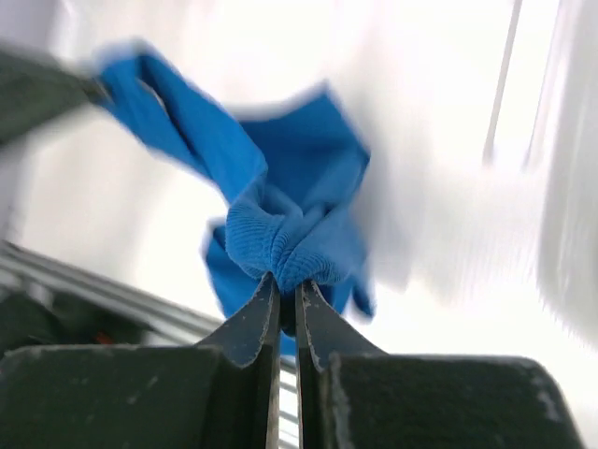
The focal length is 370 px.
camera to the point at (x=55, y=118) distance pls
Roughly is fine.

approx. 20cm

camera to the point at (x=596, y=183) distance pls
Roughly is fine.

approx. 30cm

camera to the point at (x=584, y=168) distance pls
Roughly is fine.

approx. 30cm

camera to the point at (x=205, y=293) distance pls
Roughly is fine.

approx. 43cm

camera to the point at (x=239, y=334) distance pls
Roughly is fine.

approx. 8cm

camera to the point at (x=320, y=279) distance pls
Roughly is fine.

approx. 14cm

